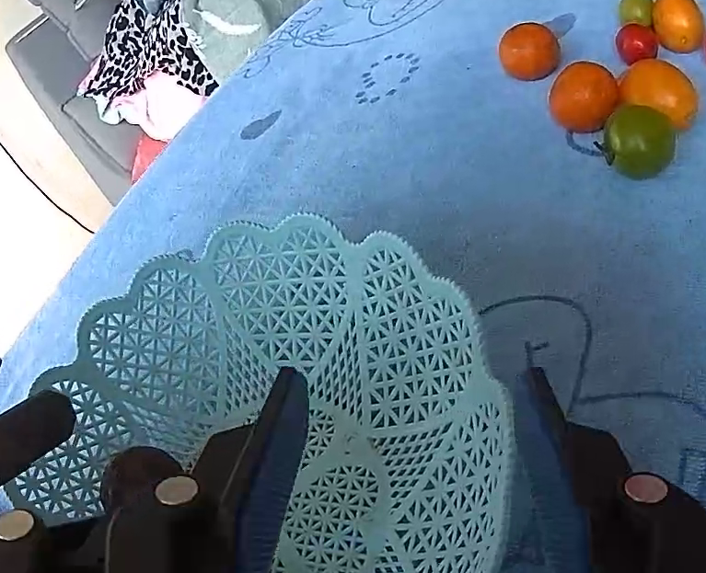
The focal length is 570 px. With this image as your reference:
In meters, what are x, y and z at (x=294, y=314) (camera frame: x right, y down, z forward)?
(-0.026, 0.012, 0.246)

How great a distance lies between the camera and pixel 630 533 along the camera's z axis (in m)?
0.07

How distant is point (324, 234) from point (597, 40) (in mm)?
246

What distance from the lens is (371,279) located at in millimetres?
218

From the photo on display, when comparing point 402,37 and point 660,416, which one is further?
point 402,37

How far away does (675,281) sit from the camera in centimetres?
20.1

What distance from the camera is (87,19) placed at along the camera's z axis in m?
1.49

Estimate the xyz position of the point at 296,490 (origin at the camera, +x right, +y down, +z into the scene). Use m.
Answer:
(-0.023, 0.081, 0.215)

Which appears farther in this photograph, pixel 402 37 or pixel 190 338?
pixel 402 37

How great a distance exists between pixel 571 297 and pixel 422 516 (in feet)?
0.35

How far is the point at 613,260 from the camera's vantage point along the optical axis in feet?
0.73

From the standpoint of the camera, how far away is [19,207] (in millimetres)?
1659

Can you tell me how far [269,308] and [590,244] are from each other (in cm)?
14.5

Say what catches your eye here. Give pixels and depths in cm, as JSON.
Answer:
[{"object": "large green fruit", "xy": [639, 141], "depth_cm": 22.6}, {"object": "basket", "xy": [395, 302], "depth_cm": 21.1}]

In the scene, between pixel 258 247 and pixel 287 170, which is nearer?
pixel 258 247

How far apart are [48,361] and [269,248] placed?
0.706 feet

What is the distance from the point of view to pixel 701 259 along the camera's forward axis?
0.656 ft

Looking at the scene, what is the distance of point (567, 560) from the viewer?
0.07 meters
